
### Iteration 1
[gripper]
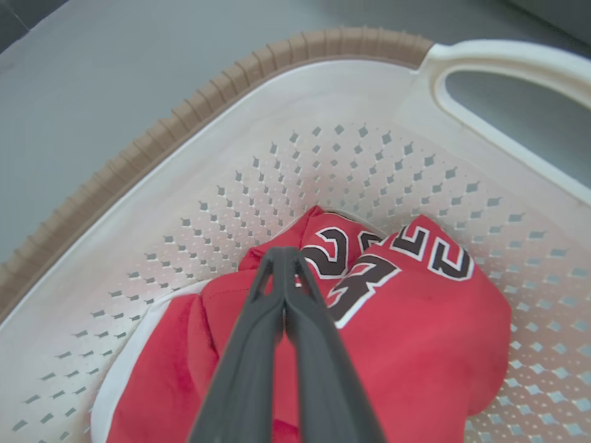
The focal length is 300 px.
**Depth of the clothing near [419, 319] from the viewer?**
Estimated at 5.5 inches.


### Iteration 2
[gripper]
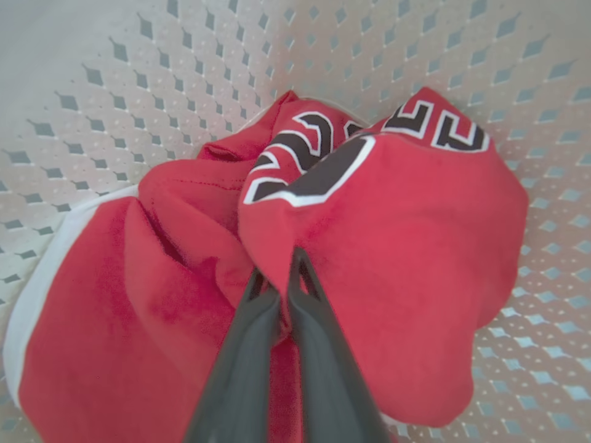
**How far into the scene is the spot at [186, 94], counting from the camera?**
Depth: 5.5 inches.

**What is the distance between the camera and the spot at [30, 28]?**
The camera is 3.0 inches from the spot at [30, 28].

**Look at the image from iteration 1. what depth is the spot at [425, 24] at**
The spot at [425, 24] sits about 13.5 inches away.

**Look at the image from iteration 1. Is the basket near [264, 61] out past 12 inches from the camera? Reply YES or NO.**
NO

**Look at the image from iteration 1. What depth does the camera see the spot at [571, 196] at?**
4.8 inches from the camera.

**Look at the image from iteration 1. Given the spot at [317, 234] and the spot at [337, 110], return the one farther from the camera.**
The spot at [317, 234], by depth.

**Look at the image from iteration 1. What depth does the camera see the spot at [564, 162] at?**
Somewhere near 11.2 inches.

